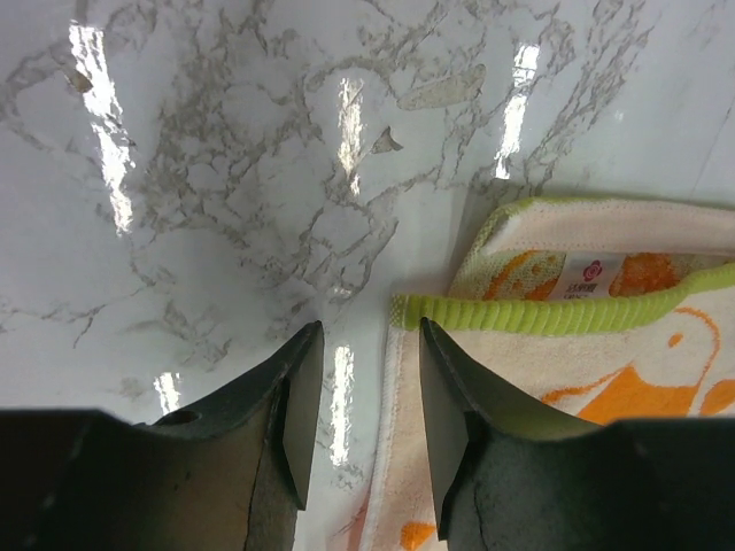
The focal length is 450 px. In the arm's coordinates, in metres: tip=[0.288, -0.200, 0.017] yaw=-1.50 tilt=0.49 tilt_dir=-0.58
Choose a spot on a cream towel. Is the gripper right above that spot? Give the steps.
Cream towel: pixel (644, 349)
Where the gripper would land: (362, 320)
Offset right in the picture ~ 0.133 m
Offset up in the picture ~ -0.039 m
Picture right, in the arm's axes = (cos(yaw), sin(yaw)) = (cos(-1.50), sin(-1.50)) = (0.071, -0.997)
Picture up, in the arm's axes = (-sin(yaw), cos(yaw)) = (0.997, 0.071)
Move = offset right * picture right + offset up * picture up = 0.133 * (0.071, -0.997) + (-0.039) * (0.997, 0.071) = (-0.029, -0.135) m
Goal = tip + move = (0.288, -0.200) + (-0.029, -0.135) = (0.259, -0.335) m
Length of the move = sqrt((-0.029)**2 + (-0.135)**2) = 0.138 m
Lined up (within 0.02 m)? 0.138 >= 0.02, so no
